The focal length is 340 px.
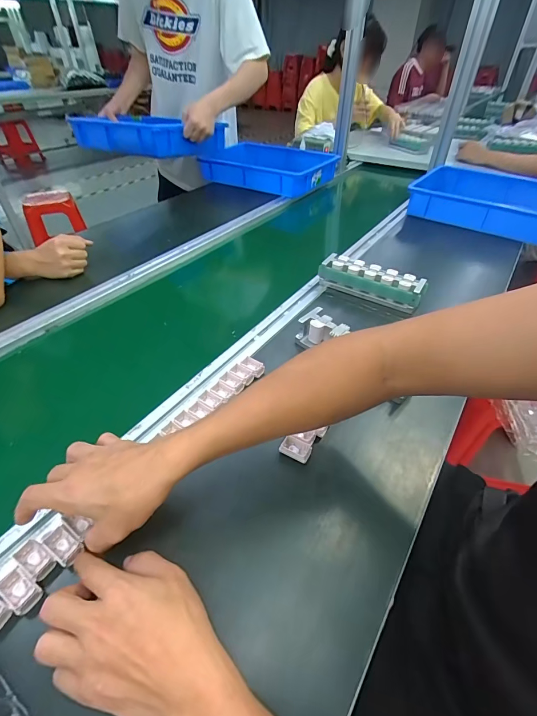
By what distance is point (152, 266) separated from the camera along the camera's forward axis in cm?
77.5

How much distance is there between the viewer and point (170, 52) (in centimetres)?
110.0

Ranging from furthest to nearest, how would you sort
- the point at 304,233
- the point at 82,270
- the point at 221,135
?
the point at 304,233 → the point at 221,135 → the point at 82,270

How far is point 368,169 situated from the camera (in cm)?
141.4

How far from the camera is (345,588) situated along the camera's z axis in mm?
316

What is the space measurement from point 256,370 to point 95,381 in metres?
0.793

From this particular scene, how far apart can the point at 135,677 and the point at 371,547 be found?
0.728 feet

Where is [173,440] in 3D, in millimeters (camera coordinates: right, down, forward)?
(-82, 71, 296)

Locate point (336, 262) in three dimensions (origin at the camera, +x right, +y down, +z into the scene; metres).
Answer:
(0.133, -0.186, 0.671)

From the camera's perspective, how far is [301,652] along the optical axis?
11.12 inches

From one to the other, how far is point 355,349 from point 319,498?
0.592 ft

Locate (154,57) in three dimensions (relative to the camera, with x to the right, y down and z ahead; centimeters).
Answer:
(-37.8, -99.6, 114.0)

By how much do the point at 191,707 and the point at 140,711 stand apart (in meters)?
0.045

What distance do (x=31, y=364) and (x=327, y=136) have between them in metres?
1.330

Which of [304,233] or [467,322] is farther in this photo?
[304,233]

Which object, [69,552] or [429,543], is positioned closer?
[69,552]

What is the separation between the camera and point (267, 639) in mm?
288

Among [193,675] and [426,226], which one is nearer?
[193,675]

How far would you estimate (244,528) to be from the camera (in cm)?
35.2

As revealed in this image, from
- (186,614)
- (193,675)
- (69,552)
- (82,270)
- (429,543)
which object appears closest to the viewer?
(193,675)

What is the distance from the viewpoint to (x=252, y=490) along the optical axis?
37.9 centimetres

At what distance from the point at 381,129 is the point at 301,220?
98.4 cm

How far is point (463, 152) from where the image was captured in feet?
4.360
